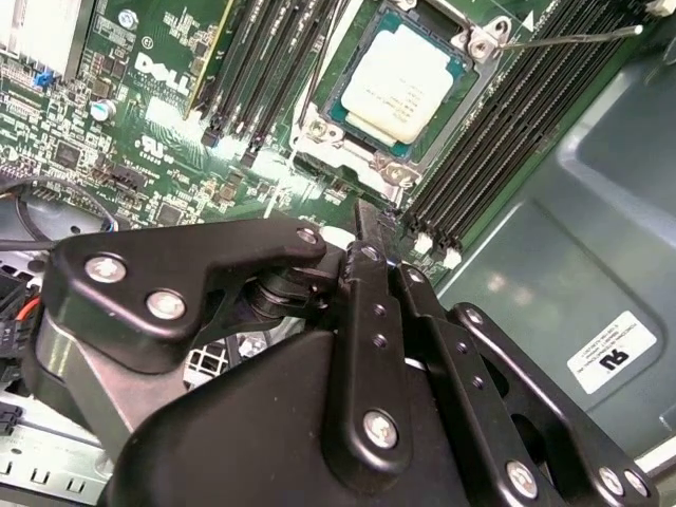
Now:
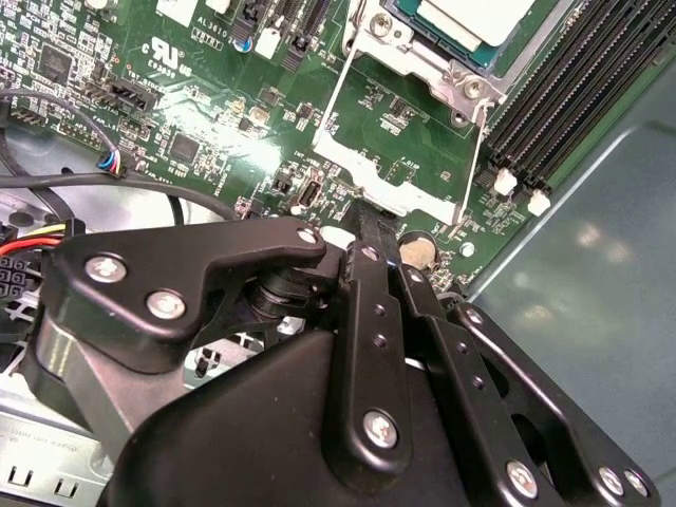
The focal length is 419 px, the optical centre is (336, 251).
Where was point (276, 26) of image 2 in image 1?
[237, 130]
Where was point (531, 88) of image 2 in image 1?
[441, 171]
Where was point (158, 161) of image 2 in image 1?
[149, 224]
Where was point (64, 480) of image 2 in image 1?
[75, 479]
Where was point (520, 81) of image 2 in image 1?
[433, 165]
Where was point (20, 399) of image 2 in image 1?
[41, 417]
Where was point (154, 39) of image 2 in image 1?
[144, 137]
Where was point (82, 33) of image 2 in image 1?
[89, 133]
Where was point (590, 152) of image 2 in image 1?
[495, 217]
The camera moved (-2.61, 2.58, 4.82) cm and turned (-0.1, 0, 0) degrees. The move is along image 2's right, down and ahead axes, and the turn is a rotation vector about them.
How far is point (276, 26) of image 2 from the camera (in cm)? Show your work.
Match in image 1: (237, 130)
Lens distortion: small
Without the rotation = (237, 130) rotated by (0.1, 0, 0) degrees = (237, 129)
Disparity in y = 129 - 26 = 103 px
Pixels from centre = 129 - 251 = -122 px
Depth = (focal length × move down - pixels from centre × move ahead) / disparity = (419 × 2.58 - (-122) × 4.82) / 103 = (1081.02 - (-588.04)) / 103 = 1669.06 / 103 = 16.2 cm
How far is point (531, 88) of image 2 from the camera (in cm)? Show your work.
Match in image 1: (441, 171)
Lens distortion: small
Without the rotation = (441, 171) rotated by (0.1, 0, 0) degrees = (441, 170)
Disparity in x = 441 - 531 = -90 px
Pixels from centre = 441 - 336 = 105 px
Depth = (focal length × move right - pixels from centre × move ahead) / disparity = (419 × (-2.61) - 105 × 4.82) / (-90) = (-1093.59 - 506.1) / (-90) = -1599.69 / (-90) = 17.8 cm
